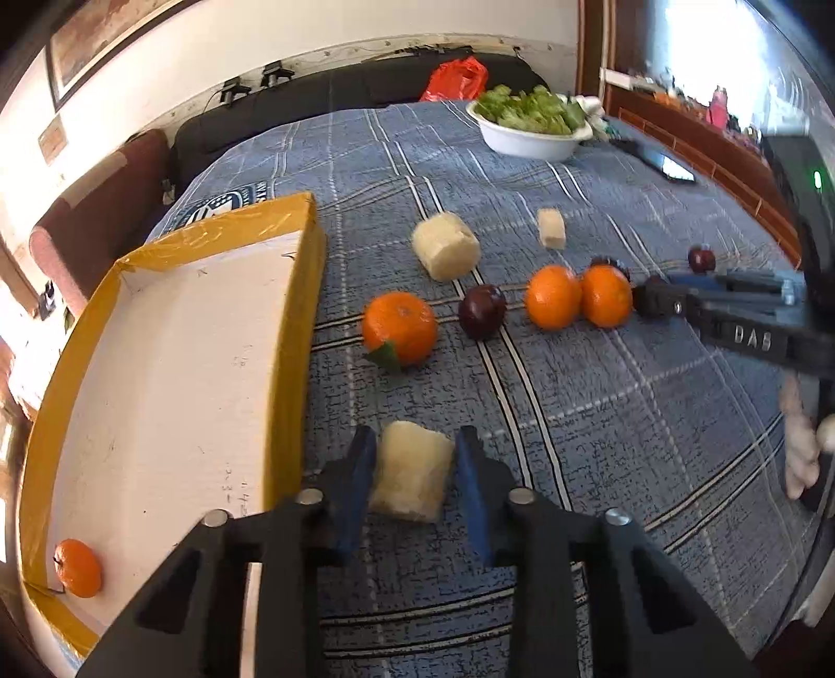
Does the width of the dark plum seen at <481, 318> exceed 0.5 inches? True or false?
true

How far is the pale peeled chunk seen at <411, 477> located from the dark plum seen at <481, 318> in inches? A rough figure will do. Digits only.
3

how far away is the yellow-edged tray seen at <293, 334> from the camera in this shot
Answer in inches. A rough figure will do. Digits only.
5

